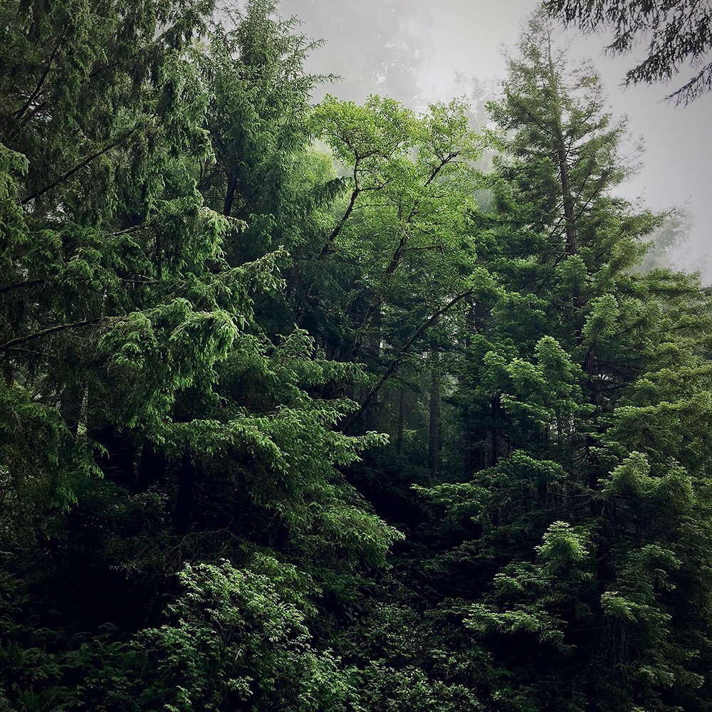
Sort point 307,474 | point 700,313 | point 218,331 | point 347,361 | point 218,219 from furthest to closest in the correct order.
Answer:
point 347,361
point 700,313
point 307,474
point 218,219
point 218,331

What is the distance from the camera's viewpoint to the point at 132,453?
11.3 metres

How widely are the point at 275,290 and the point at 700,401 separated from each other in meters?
8.75

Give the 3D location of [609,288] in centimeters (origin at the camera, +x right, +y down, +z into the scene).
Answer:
(596, -159, 1139)

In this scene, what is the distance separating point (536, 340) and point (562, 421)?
2572mm

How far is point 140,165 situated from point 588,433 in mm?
9356

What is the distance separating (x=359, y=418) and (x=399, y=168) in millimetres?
7524

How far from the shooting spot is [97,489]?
340 inches

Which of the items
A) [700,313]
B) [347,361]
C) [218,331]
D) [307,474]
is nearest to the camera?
[218,331]

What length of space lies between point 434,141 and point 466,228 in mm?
2625

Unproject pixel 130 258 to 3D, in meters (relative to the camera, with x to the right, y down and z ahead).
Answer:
(-3.36, -1.46, 7.20)

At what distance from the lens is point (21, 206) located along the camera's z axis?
5719 mm

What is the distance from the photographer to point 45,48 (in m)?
6.68

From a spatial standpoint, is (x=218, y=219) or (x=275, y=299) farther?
(x=275, y=299)

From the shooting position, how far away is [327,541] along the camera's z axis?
849cm

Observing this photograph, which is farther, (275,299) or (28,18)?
(275,299)

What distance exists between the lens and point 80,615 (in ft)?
24.6

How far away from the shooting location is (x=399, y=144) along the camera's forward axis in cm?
1303

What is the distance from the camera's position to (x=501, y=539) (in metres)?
10.7

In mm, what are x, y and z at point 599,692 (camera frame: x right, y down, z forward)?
(3958, 5477, 7871)

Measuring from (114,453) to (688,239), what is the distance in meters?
51.6

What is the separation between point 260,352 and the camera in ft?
32.1

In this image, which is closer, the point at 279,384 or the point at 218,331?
the point at 218,331
